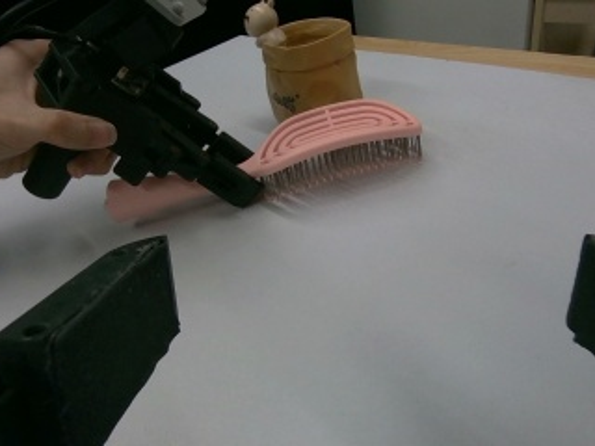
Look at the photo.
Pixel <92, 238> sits 30.6 centimeters from the camera.
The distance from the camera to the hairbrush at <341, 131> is 27.3 centimeters.
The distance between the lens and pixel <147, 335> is 8.5 centimeters.
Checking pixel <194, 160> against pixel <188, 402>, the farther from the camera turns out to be pixel <194, 160>.
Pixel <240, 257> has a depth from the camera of 24.9 centimeters.
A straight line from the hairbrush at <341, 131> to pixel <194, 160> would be 9.8 centimeters long.
